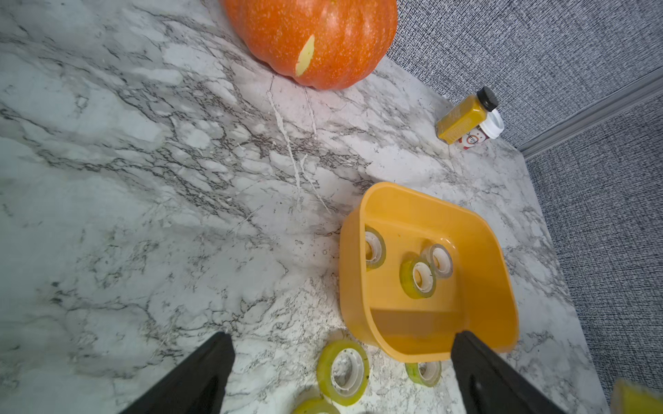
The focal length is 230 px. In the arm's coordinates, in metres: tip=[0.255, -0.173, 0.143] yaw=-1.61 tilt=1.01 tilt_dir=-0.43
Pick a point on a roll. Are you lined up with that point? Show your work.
Roll: at (344, 388)
Spot straight below the gripper: (258, 333)
Offset right in the picture ≈ 0.075 m
Offset up in the picture ≈ -0.042 m
Picture right, in the arm's axes = (cos(yaw), sin(yaw)) = (cos(-1.61), sin(-1.61)) = (-0.039, -0.999)
Picture up, in the arm's axes = (-sin(yaw), cos(yaw)) = (0.999, -0.039)
Move = offset right × picture right + offset up × picture up = 0.075 × (-0.039, -0.999) + (-0.042) × (0.999, -0.039) = (-0.045, -0.073) m
New position = tip + move = (0.255, -0.173) + (-0.045, -0.073) = (0.210, -0.246) m
Distance to move = √((-0.045)² + (-0.073)²) = 0.086 m
Lined up (within 0.02 m)? 0.086 ≥ 0.02, so no
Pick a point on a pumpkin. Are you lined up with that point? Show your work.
Pumpkin: at (323, 42)
Spot straight below the gripper: (258, 333)
Offset right in the picture ≈ 0.008 m
Offset up in the picture ≈ 0.256 m
Picture right, in the arm's axes = (cos(yaw), sin(yaw)) = (cos(-1.61), sin(-1.61)) = (-0.039, -0.999)
Picture up, in the arm's axes = (-sin(yaw), cos(yaw)) = (0.999, -0.039)
Move = offset right × picture right + offset up × picture up = 0.008 × (-0.039, -0.999) + 0.256 × (0.999, -0.039) = (0.255, -0.018) m
New position = tip + move = (0.255, -0.173) + (0.255, -0.018) = (0.510, -0.191) m
Distance to move = √(0.255² + (-0.018)²) = 0.256 m
Lined up (within 0.02 m)? 0.256 ≥ 0.02, so no
